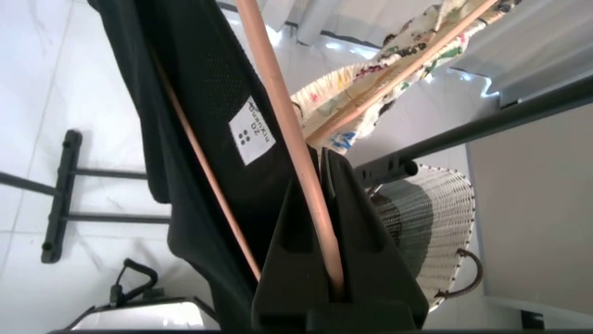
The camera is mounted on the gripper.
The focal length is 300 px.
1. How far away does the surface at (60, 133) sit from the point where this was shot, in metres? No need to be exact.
0.98 metres.
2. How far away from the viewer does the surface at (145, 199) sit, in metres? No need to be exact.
1.01 metres.
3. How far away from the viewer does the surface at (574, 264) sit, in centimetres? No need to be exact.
105 centimetres.
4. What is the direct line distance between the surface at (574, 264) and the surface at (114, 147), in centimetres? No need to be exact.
165 centimetres.
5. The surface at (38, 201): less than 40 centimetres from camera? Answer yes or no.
No.
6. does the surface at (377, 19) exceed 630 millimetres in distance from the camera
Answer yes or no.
Yes.
